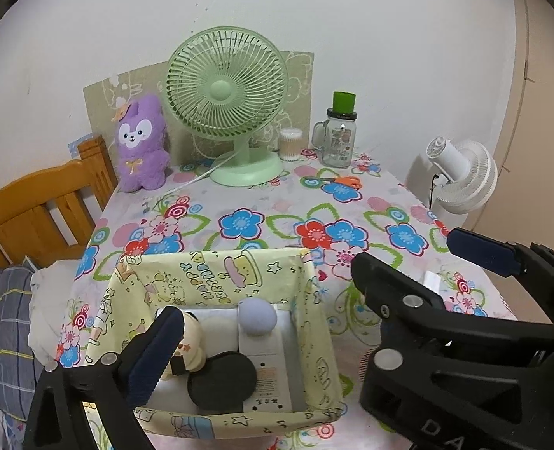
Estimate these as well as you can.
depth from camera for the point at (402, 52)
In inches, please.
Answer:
20.2 inches.
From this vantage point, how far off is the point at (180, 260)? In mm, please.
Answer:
214 millimeters.
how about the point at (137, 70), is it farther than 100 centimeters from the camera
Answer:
No.
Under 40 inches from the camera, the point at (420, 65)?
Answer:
Yes.
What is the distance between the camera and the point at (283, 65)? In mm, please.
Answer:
331 millimeters.
